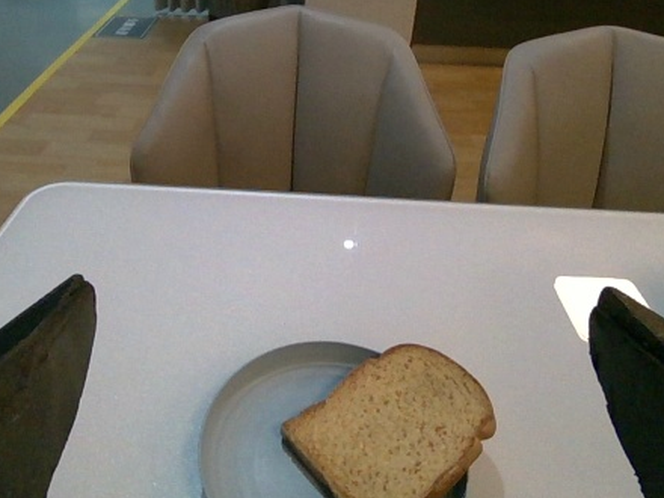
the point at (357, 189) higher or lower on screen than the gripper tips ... higher
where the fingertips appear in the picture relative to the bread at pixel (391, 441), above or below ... above
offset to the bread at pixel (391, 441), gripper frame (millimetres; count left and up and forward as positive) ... [-70, -320, +205]
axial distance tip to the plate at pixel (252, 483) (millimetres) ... 189
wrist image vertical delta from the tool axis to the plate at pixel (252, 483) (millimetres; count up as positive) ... -346
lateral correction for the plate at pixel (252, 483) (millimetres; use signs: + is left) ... +32
